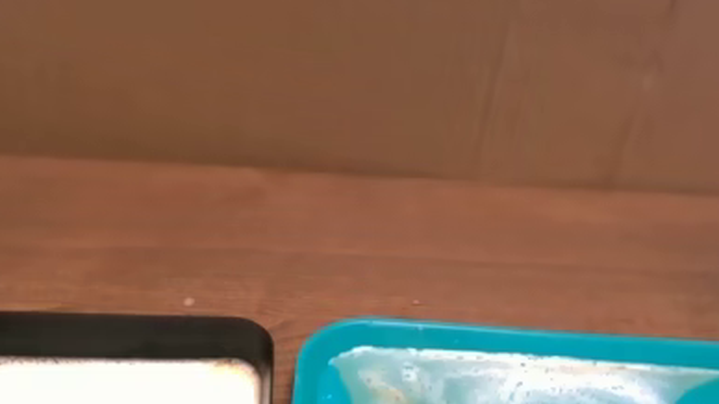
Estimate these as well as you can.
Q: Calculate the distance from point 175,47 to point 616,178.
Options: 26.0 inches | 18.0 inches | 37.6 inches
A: 18.0 inches
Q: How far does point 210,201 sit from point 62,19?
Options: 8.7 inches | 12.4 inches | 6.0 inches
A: 8.7 inches
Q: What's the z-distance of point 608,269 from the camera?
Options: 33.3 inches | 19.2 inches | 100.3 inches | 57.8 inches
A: 19.2 inches
